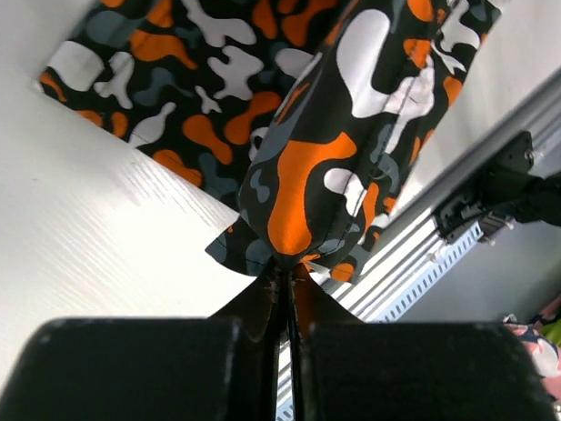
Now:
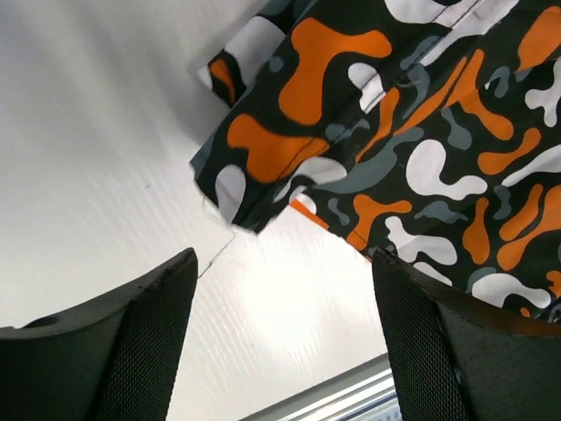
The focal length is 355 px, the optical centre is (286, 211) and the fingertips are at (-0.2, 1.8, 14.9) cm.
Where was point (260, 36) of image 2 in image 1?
[81, 58]
